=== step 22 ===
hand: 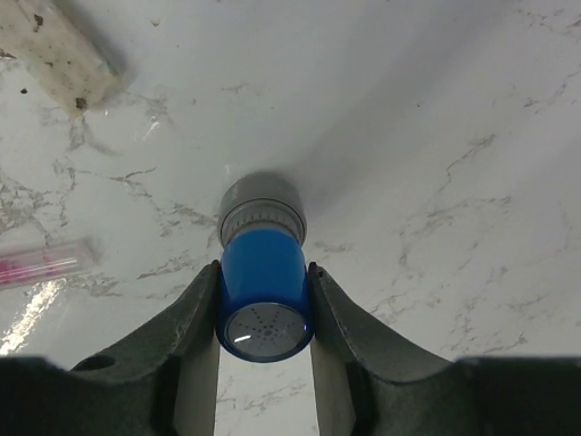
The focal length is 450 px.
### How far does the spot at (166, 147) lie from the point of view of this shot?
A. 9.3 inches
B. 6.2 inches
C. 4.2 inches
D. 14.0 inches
B

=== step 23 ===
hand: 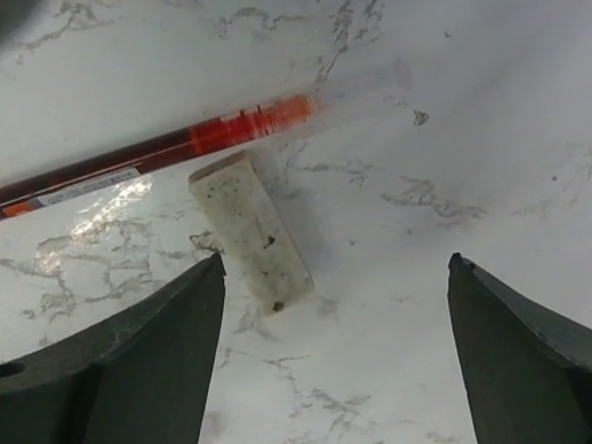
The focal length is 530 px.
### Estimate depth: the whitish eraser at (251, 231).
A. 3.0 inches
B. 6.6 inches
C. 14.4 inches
B

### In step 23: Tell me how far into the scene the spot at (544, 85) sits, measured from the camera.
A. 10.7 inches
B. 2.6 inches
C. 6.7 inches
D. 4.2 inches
C

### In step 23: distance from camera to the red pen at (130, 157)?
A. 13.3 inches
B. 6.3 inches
B

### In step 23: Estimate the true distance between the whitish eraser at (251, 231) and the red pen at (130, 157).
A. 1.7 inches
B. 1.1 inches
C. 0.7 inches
A

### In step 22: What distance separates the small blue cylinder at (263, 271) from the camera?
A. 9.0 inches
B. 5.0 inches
B

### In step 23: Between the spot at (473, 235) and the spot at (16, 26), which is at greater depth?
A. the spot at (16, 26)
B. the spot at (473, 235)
B

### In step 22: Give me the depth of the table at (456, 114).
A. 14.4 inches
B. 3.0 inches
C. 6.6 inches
C

